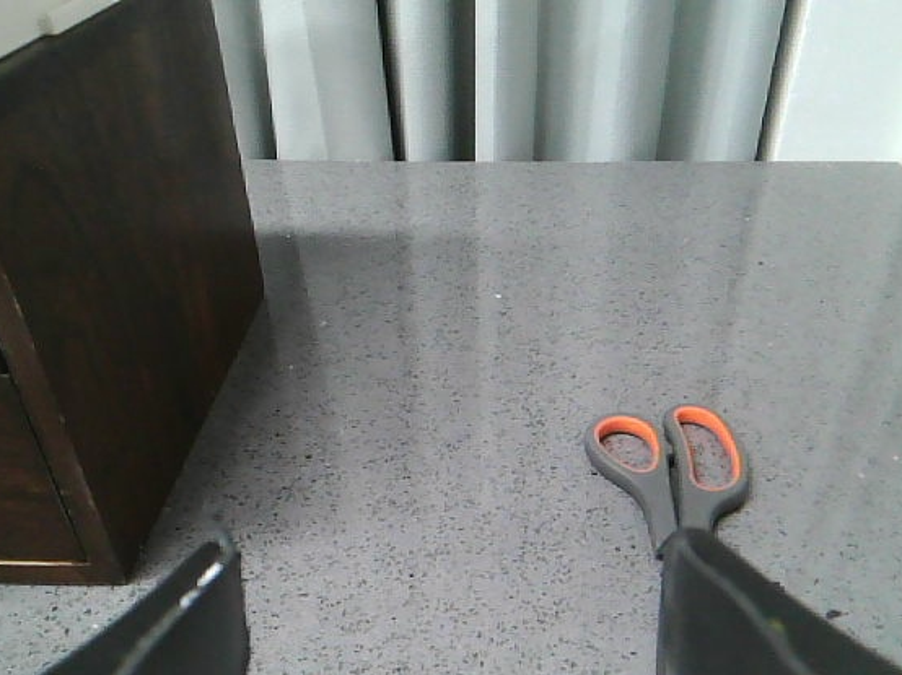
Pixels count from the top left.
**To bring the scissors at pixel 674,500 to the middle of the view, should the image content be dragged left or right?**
left

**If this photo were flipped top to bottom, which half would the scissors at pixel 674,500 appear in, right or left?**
right

